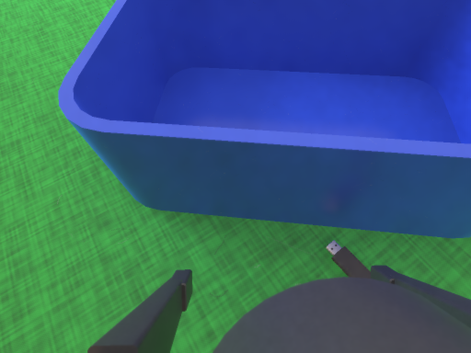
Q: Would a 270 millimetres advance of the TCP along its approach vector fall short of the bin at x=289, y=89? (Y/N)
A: N
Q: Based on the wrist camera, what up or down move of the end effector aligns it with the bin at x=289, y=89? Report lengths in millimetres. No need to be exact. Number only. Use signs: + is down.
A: -132
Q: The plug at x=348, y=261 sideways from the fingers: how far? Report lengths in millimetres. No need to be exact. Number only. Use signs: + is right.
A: 47
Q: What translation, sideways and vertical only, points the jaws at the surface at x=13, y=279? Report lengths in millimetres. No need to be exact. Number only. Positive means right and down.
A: (-168, 16)
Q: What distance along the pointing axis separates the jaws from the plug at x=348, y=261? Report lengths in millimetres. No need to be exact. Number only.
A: 30
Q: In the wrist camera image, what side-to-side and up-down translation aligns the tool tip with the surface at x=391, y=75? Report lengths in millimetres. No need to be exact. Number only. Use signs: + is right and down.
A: (128, -147)
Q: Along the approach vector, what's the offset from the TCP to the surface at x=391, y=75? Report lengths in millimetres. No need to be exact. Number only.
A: 122
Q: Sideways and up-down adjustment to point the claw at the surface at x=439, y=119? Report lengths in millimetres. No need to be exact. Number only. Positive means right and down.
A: (151, -100)
